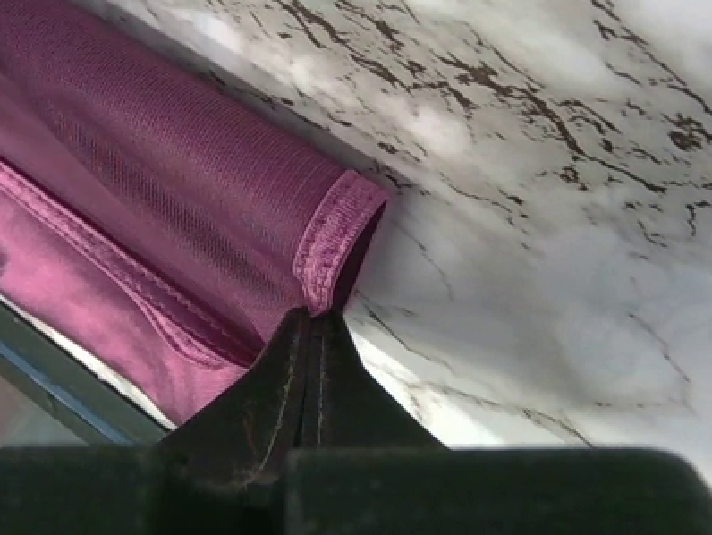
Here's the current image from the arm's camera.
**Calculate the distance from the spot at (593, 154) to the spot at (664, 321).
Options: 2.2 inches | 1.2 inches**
1.2 inches

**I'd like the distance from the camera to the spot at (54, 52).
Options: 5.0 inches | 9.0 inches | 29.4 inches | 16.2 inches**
5.0 inches

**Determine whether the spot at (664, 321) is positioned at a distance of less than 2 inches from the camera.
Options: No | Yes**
No

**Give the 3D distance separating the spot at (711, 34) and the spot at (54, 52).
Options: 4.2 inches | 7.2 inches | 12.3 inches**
4.2 inches

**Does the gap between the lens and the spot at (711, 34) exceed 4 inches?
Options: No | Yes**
No

